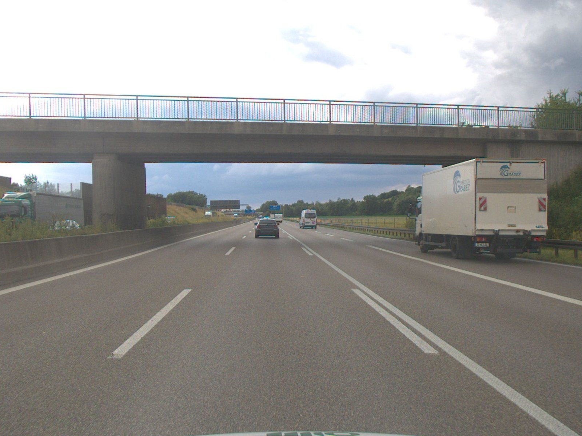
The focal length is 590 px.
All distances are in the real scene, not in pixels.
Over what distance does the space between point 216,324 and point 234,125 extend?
74.0 feet

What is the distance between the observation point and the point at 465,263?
19.7 m

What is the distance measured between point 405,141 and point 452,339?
27.0m

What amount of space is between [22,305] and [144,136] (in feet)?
67.7

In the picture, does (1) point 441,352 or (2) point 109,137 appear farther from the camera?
(2) point 109,137

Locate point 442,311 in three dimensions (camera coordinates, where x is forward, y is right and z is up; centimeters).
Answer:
(956, 245, -145)

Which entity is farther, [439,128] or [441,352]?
[439,128]

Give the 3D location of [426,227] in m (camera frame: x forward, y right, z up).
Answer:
(26.25, 6.05, -0.39)

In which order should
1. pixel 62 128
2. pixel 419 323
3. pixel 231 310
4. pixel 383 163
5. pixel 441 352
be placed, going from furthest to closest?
pixel 383 163 → pixel 62 128 → pixel 231 310 → pixel 419 323 → pixel 441 352

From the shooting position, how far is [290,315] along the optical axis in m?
9.18

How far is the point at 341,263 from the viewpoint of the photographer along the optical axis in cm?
1958

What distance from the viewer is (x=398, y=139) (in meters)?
33.1

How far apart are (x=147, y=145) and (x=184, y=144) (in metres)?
1.86

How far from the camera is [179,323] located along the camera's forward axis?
846 centimetres

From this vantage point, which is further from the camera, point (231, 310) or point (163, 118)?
point (163, 118)

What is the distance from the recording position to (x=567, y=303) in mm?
10599

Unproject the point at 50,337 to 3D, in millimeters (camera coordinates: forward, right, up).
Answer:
(7406, -3051, -1444)

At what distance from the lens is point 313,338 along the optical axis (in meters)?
7.43

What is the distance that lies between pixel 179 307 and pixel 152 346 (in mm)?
2937

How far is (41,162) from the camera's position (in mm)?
35578

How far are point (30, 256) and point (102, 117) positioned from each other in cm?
1525

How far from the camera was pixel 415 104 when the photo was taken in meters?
32.4

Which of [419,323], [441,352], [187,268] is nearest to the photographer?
[441,352]
